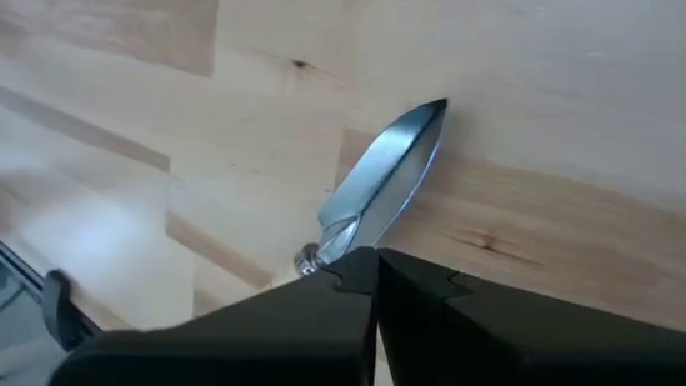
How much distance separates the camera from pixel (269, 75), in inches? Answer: 6.5 inches.
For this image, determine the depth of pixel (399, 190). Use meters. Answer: 0.131 meters.
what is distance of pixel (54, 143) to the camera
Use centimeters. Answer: 27.7 centimeters.
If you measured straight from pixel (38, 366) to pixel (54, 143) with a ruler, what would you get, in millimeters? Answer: 226 millimeters.
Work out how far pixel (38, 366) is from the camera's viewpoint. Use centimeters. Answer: 36.3 centimeters.
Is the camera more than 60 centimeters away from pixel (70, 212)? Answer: No.
